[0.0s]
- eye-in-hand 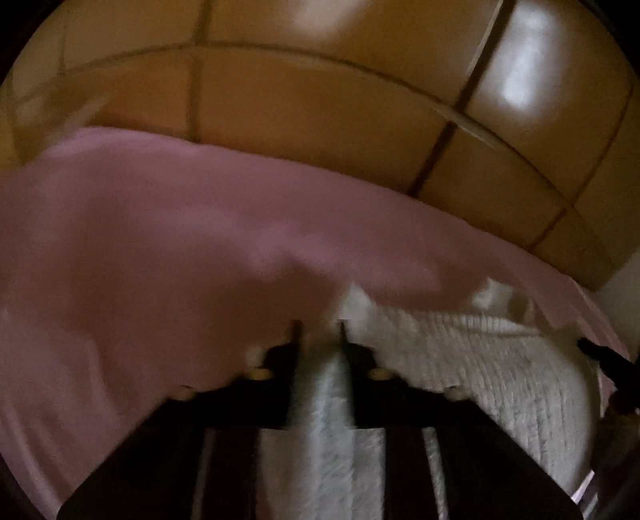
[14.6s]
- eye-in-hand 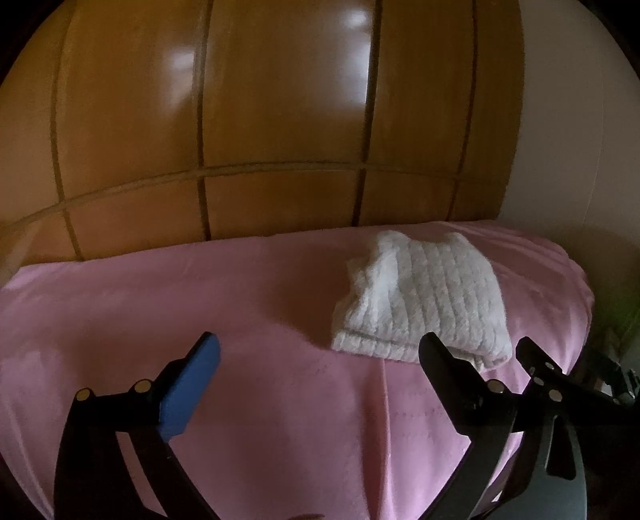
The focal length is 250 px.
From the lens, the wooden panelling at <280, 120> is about 0.459 m away.
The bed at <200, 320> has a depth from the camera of 0.346 m.
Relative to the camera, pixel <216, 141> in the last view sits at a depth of 0.436 m.
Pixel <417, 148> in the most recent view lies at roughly 0.604 m from the camera.
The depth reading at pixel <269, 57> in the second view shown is 0.365 m.
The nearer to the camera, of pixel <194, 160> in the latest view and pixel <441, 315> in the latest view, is pixel <441, 315> in the latest view.
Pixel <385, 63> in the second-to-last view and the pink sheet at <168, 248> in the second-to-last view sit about 0.340 m from each other.
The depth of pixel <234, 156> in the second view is 0.471 m.
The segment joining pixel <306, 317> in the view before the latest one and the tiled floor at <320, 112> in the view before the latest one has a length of 0.283 m.
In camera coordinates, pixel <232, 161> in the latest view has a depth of 0.477 m.
